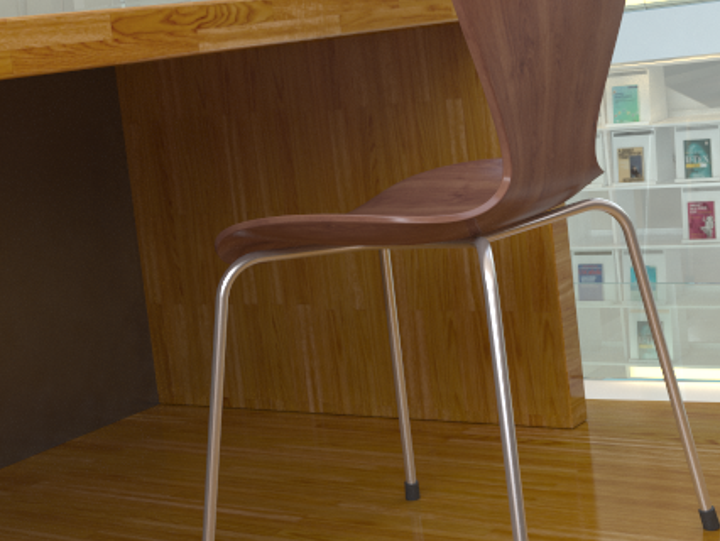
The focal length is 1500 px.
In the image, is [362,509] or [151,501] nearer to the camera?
[362,509]

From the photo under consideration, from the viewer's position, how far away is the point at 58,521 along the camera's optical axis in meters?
1.87

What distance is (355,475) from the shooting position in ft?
6.36

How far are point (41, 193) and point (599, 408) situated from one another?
87 centimetres

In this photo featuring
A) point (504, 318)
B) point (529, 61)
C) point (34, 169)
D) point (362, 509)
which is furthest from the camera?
point (34, 169)

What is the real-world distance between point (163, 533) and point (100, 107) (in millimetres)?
806

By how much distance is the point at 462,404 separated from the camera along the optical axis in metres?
2.13

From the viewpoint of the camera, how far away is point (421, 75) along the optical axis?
2063 millimetres

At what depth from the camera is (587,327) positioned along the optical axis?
2.15 m

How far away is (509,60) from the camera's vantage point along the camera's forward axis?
1306 mm

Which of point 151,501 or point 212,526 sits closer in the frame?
point 212,526

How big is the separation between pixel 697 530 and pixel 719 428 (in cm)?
38

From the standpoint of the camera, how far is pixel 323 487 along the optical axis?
190cm

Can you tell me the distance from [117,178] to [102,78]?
0.53 feet

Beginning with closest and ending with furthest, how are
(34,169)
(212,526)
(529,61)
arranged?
(529,61)
(212,526)
(34,169)

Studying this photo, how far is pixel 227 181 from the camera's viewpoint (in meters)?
2.28

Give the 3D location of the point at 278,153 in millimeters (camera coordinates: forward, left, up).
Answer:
(2219, 122, 174)

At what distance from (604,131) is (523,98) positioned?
77cm

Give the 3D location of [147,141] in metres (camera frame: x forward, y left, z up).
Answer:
(2.35, 0.34, 0.20)

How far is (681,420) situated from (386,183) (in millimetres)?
670

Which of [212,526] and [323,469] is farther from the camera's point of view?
[323,469]

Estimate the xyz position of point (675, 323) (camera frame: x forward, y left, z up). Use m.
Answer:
(2.09, -0.42, -0.07)

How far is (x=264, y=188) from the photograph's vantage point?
2244 mm
